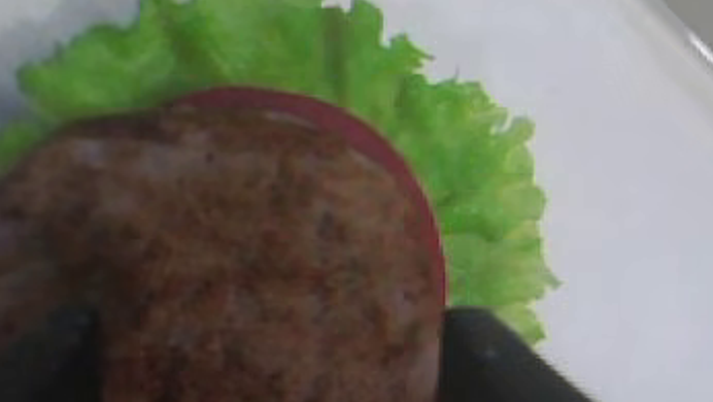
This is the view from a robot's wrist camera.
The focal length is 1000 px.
Looking down the gripper's axis, how far ahead of the tips is the brown patty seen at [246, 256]?
A. 3.4 centimeters
B. 5.2 centimeters

A

How much should the hand move in the plane perpendicular to the gripper's axis to point right at the brown patty in centimeters?

0.4 centimeters left, then 0.0 centimeters up

